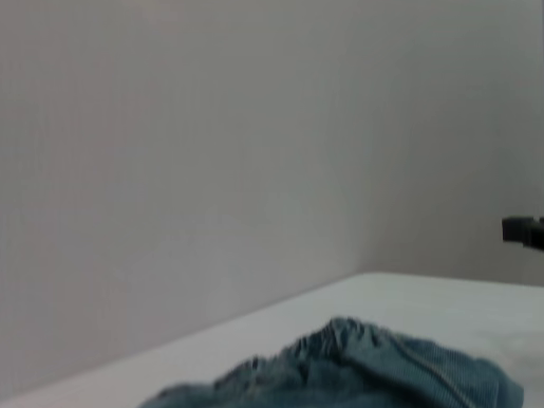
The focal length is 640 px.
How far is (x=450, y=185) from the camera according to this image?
40.09 inches

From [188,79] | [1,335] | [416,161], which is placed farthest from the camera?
[416,161]

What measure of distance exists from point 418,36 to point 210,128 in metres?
0.435

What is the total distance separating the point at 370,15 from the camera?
844mm

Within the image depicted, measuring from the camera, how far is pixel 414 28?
3.033 ft

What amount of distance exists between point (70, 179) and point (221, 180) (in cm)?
16.8

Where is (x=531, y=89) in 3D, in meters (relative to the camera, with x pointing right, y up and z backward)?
(0.509, 0.225, -1.256)

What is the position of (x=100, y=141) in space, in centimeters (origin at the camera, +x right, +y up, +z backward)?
(-14.5, 5.3, -55.1)

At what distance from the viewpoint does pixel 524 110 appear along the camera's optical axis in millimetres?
1236

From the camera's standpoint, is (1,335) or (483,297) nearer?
(1,335)

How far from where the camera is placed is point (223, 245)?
2.165ft

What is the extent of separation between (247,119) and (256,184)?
70mm

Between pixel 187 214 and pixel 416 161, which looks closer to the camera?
pixel 187 214

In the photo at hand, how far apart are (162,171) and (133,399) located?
0.671ft

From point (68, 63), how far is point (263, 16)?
246mm

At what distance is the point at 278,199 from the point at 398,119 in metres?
0.274

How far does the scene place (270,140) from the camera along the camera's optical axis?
2.327 ft

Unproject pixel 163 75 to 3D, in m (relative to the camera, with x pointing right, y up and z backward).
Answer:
(-0.100, 0.119, -0.599)

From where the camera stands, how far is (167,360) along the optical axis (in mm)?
573

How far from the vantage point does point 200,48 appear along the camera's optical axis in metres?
0.631

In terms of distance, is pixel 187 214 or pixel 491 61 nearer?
pixel 187 214

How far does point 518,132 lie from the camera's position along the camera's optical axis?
1.216m

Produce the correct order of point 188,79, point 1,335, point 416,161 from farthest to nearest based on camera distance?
point 416,161, point 188,79, point 1,335
